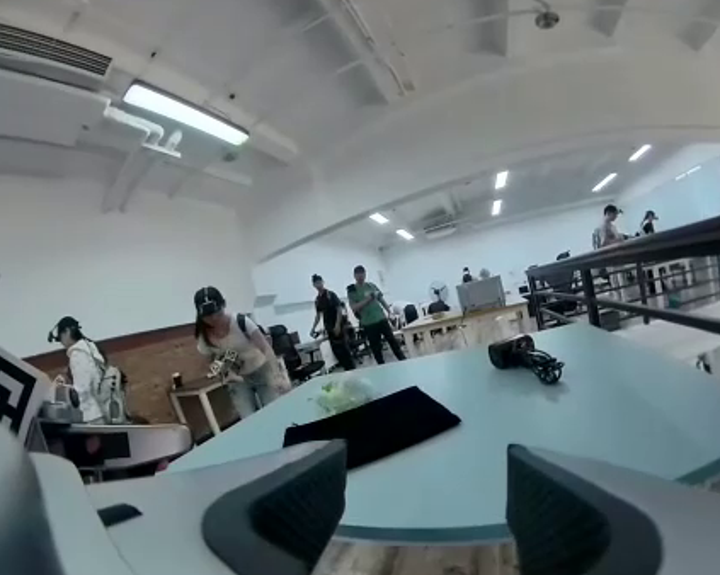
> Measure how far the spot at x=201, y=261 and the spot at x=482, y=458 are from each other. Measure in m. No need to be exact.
approx 3.8 metres
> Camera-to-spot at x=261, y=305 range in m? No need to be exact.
3.9 metres or so.
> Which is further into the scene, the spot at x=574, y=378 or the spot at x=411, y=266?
That's the spot at x=411, y=266.
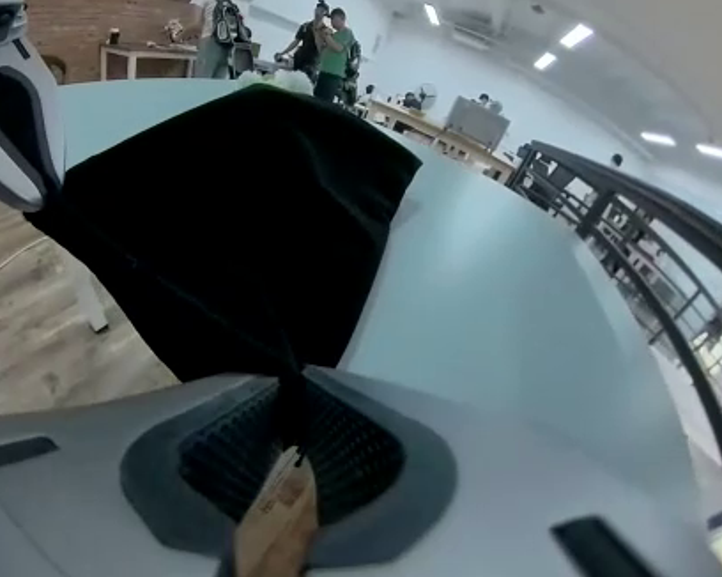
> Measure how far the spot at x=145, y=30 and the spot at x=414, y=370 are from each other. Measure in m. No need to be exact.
approx 3.5 metres
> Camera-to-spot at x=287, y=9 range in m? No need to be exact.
2.5 metres or so.
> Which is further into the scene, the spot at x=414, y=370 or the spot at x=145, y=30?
That's the spot at x=145, y=30.
